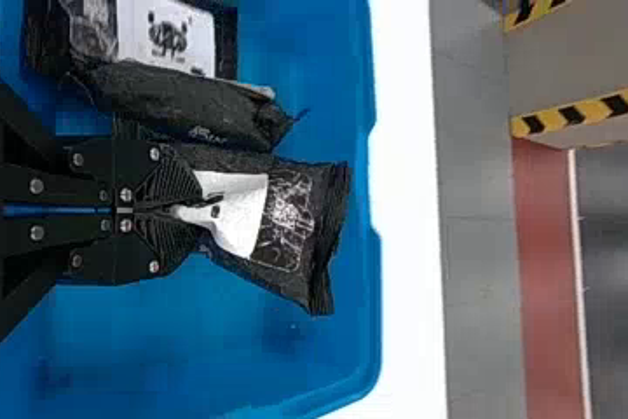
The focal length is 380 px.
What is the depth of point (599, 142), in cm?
226.6
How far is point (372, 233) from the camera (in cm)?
29.0
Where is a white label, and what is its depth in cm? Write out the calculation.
Location: (166, 28)
Opposite edges: (119, 38), (213, 38)
Size in the image = 213 - 119 = 94 px
Actual size: about 6.5 cm
Distance = focal length * actual size / size in the image = 380 * 6.5 / 94 = 26.3 cm
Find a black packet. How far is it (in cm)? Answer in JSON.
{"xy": [84, 34], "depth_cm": 20.8}
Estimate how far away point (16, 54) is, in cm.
19.0
